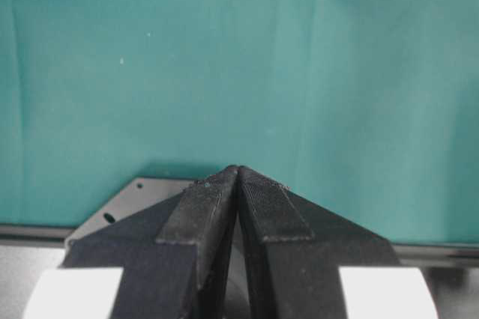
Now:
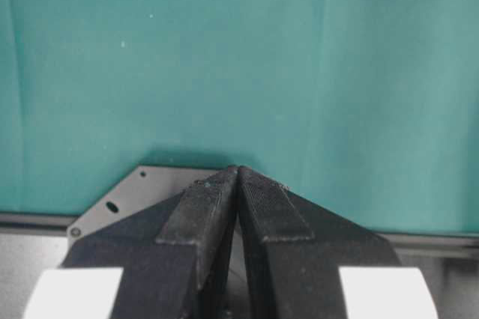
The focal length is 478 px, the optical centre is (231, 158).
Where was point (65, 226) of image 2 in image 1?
[63, 238]
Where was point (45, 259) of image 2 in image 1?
[42, 271]
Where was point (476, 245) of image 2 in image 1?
[462, 255]
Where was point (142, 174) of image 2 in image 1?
[139, 185]
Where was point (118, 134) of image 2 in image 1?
[116, 147]
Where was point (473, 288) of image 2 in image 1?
[461, 297]
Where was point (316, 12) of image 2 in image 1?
[305, 30]
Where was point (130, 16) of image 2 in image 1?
[129, 34]
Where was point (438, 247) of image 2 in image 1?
[426, 257]
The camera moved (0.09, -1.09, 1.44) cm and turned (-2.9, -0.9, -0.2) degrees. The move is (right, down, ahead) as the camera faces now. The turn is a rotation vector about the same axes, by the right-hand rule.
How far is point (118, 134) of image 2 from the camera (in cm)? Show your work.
In image 1: (116, 147)
Lens distortion: small
Corrected for the turn = (116, 147) rotated by (2.9, 0.9, 0.2) degrees = (124, 122)
Parallax in y = 122 - 134 = -12 px
Pixels from centre = 122 - 158 = -36 px
Depth = (focal length × move down - pixels from centre × move ahead) / parallax = (478 × (-1.09) - (-36) × 1.44) / (-12) = (-521.02 - (-51.84)) / (-12) = -469.18 / (-12) = 39.1 cm
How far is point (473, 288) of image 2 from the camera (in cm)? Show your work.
In image 1: (461, 297)
Lens distortion: small
Corrected for the turn = (461, 297) rotated by (2.9, 0.9, 0.2) degrees = (467, 273)
Parallax in y = 273 - 288 = -15 px
Pixels from centre = 273 - 158 = 115 px
Depth = (focal length × move down - pixels from centre × move ahead) / parallax = (478 × (-1.09) - 115 × 1.44) / (-15) = (-521.02 - 165.6) / (-15) = -686.62 / (-15) = 45.8 cm
